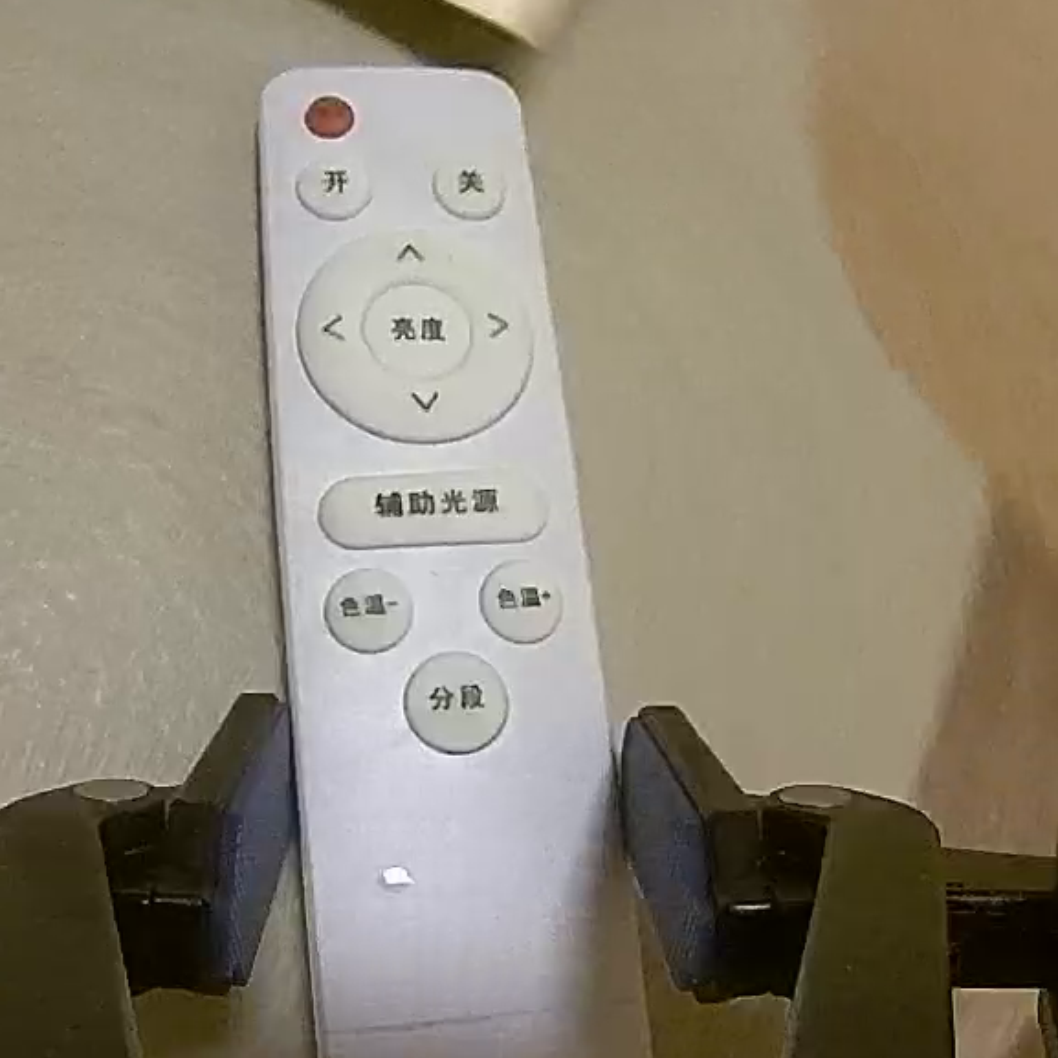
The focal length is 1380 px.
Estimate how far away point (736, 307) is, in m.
0.184
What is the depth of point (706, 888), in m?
0.099
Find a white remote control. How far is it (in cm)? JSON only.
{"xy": [477, 970], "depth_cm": 12.6}
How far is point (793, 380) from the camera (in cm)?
18.2
